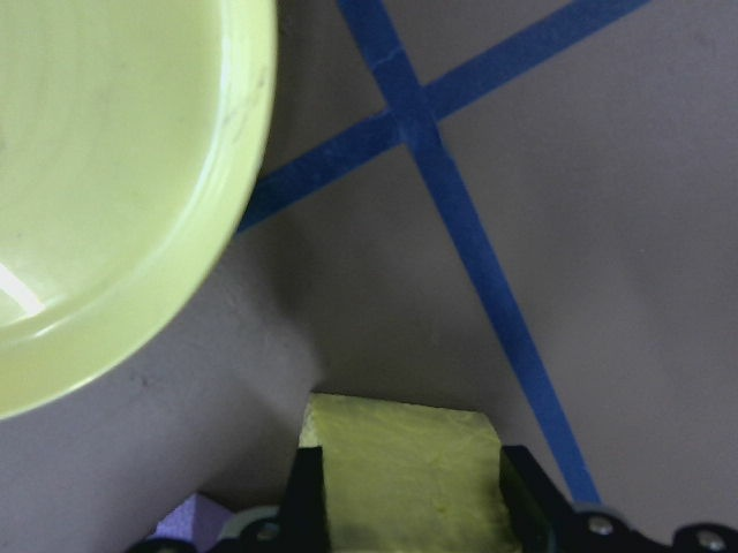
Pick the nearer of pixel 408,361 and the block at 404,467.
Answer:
block at 404,467
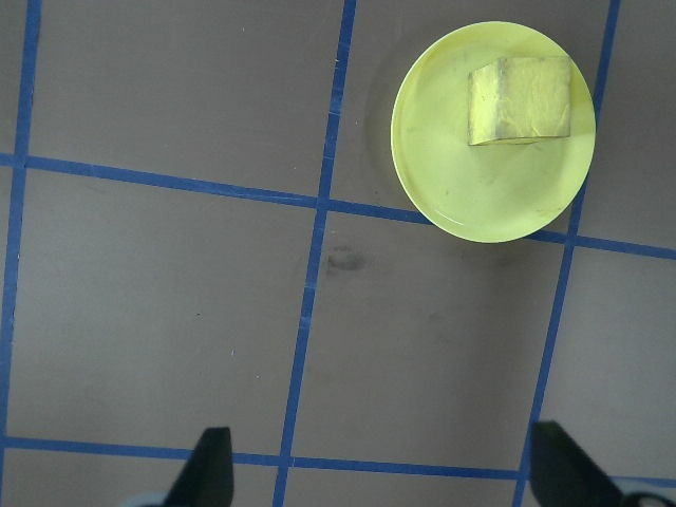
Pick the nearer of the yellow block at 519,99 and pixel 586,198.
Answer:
yellow block at 519,99
